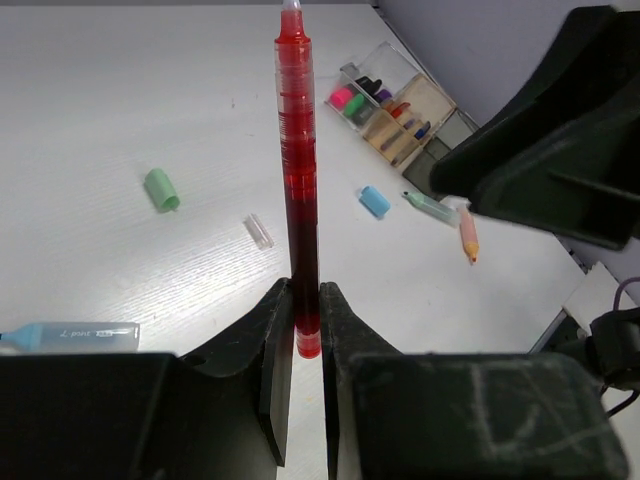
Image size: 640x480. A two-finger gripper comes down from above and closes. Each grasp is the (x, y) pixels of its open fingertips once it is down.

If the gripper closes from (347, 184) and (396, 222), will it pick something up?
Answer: Yes

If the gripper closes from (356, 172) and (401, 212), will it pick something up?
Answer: No

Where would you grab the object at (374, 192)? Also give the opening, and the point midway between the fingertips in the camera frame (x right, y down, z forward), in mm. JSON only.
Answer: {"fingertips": [[355, 182], [391, 223]], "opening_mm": 76, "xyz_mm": [70, -60, 543]}

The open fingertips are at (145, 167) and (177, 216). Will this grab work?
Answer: Yes

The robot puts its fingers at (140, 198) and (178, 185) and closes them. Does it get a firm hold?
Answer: Yes

